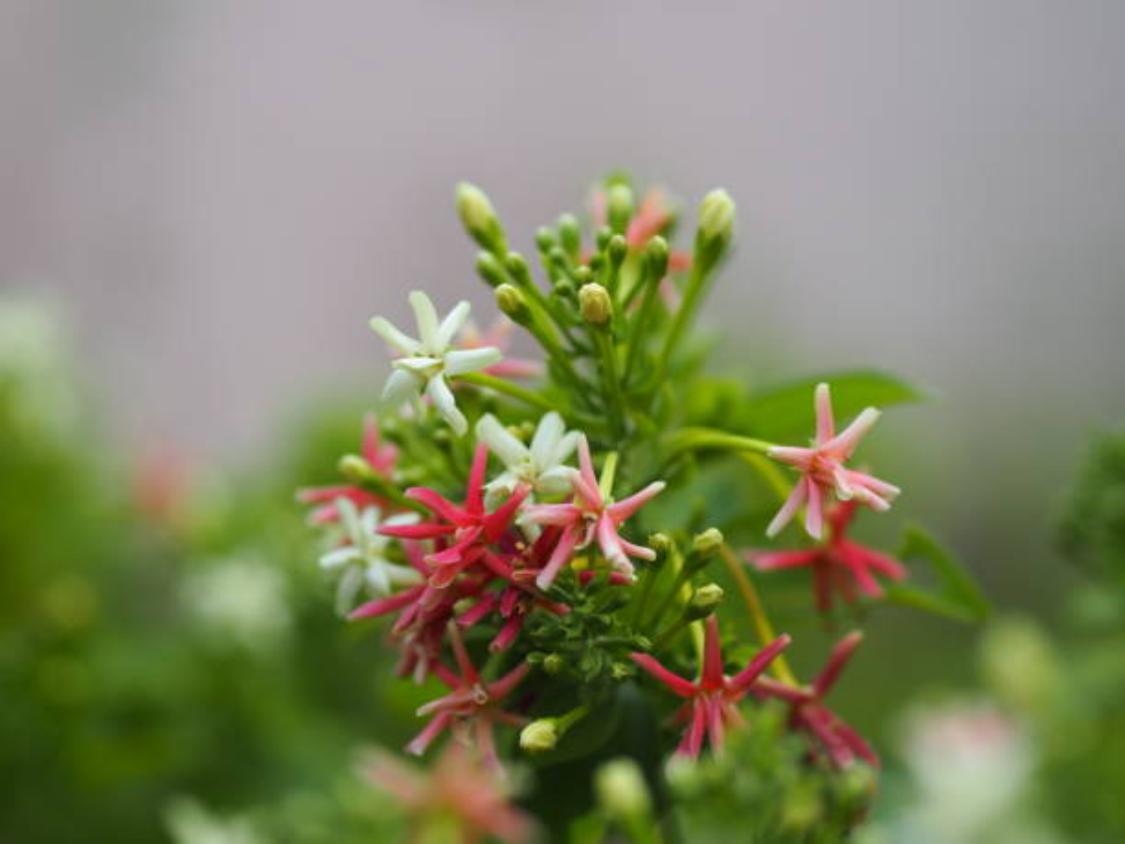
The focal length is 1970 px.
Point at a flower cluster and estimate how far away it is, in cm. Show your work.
Pixel: (583, 499)
Edges: (478, 190), (682, 752)
Size in the image = sqrt((682 - 478)^2 + (752 - 190)^2) = 598 px
Real size: about 12.3 cm
Depth = focal length * real size / size in the image = 1970 * 12.3 / 598 = 40.5 cm
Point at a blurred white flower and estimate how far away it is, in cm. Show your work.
Pixel: (366, 556)
Edges: (350, 611), (366, 508)
Size in the image = sqrt((366 - 350)^2 + (611 - 508)^2) = 104 px
Real size: about 2.2 cm
Depth = focal length * real size / size in the image = 1970 * 2.2 / 104 = 41.7 cm
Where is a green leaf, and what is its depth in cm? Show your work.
Pixel: (846, 401)
Edges: (745, 418), (920, 388)
Size in the image = sqrt((920 - 745)^2 + (418 - 388)^2) = 178 px
Real size: about 3.9 cm
Depth = focal length * real size / size in the image = 1970 * 3.9 / 178 = 43.2 cm
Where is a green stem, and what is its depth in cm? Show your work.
Pixel: (506, 388)
Edges: (458, 376), (554, 407)
Size in the image = sqrt((554 - 458)^2 + (407 - 376)^2) = 101 px
Real size: about 2.1 cm
Depth = focal length * real size / size in the image = 1970 * 2.1 / 101 = 41.0 cm
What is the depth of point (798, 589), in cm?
45.4
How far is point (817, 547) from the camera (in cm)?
43.6
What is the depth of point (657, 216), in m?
0.455
